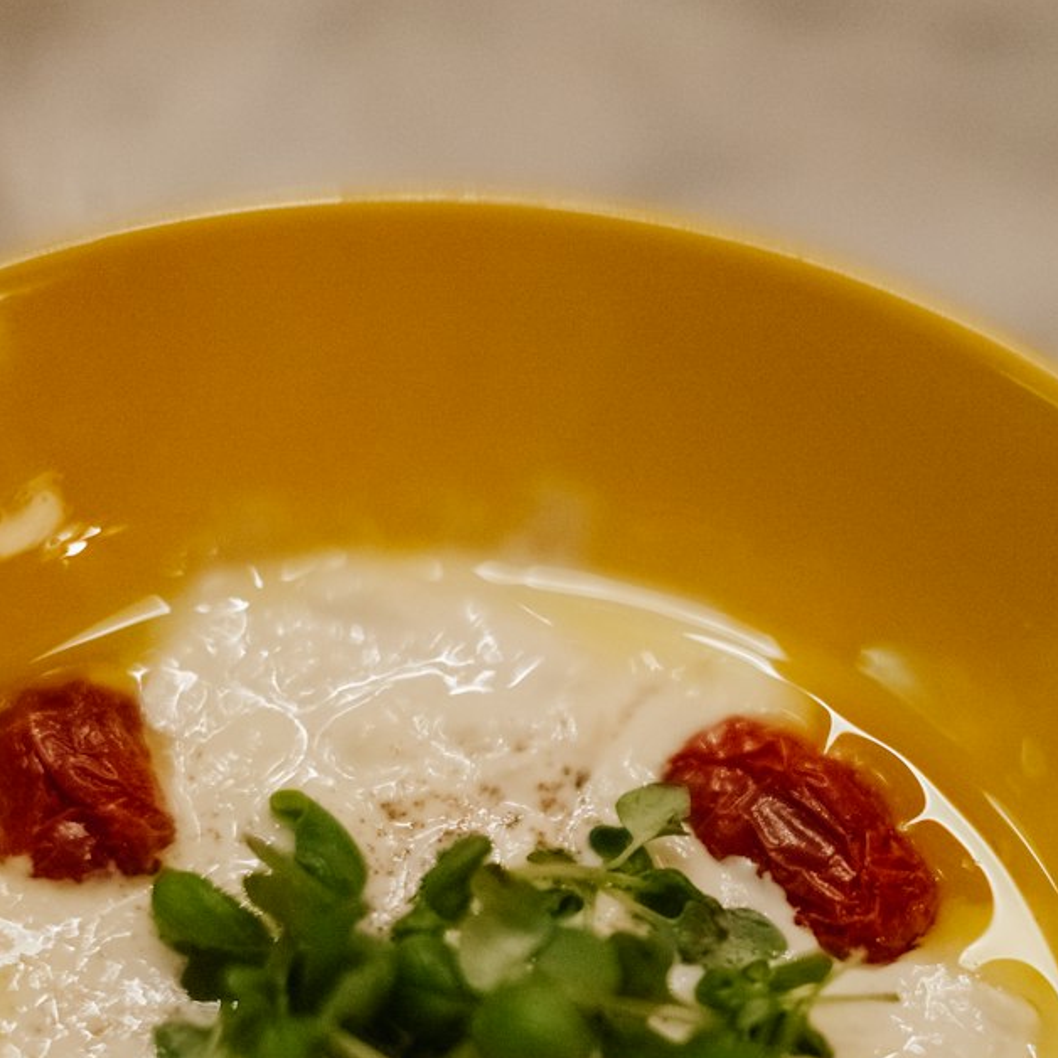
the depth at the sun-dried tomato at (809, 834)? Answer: Around 36.4 cm
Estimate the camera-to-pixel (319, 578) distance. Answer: Around 38.7 cm
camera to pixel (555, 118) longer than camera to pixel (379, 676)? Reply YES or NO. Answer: YES
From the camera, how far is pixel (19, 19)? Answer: Around 47.5 cm
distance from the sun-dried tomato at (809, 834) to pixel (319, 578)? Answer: Around 6.9 cm
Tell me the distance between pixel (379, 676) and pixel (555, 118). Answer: Around 12.6 cm
